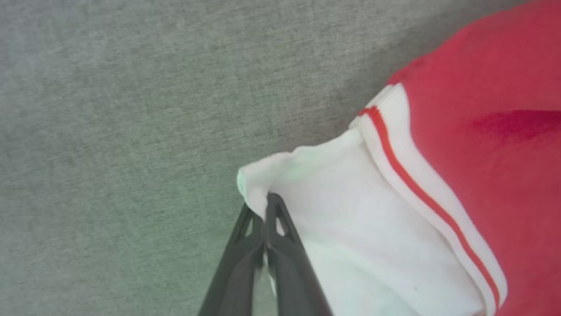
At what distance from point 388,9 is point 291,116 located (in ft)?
0.168

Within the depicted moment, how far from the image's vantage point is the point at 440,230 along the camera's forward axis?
0.382ft

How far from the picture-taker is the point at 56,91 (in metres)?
0.099

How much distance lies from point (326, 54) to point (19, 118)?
0.415 ft

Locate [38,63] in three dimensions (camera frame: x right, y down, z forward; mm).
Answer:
(-96, -37, 97)

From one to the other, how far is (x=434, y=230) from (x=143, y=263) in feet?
0.421

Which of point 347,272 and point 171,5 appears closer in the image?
point 171,5

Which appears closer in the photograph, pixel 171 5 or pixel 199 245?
pixel 171 5

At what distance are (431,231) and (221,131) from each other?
9.8 cm

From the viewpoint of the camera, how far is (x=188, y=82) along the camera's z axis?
3.91 inches

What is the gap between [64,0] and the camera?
0.093 m

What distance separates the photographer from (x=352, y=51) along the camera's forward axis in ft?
0.323

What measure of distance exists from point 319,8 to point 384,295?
0.125 meters

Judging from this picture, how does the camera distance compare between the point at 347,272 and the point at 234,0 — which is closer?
the point at 234,0

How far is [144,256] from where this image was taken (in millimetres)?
115

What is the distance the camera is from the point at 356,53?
0.099 m

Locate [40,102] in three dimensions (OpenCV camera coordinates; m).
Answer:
(-0.097, -0.023, 0.100)

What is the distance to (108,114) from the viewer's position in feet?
0.332

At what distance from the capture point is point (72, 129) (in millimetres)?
102

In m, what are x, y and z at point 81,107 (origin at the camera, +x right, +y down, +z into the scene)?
(-0.079, -0.020, 0.100)
